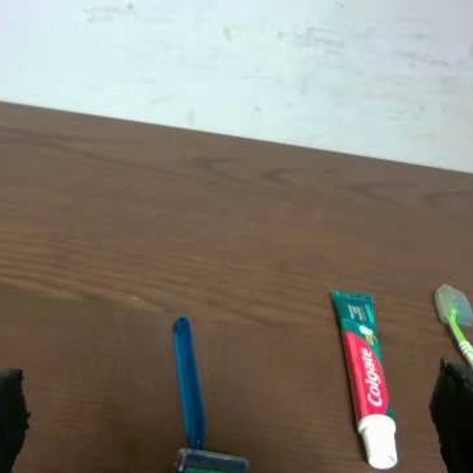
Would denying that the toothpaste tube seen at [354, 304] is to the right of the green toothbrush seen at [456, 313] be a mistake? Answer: No.
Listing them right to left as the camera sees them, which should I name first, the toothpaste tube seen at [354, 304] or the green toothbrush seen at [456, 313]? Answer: The green toothbrush.
